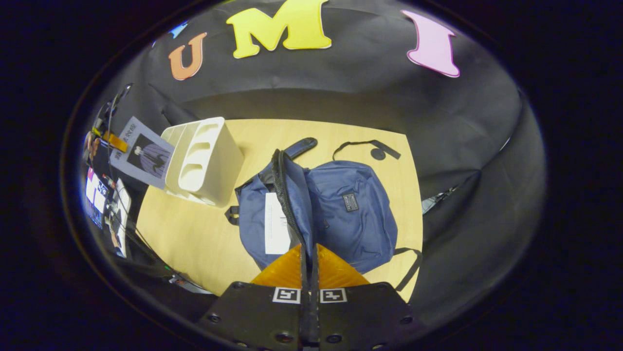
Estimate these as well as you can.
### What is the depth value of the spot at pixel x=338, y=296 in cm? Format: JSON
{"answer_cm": 6.4}

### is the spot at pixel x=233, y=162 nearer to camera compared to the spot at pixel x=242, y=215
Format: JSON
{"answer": false}

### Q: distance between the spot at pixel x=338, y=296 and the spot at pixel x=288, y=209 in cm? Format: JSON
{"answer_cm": 9.6}

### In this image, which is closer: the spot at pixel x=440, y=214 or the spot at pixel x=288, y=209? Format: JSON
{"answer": "spot at pixel x=288, y=209"}

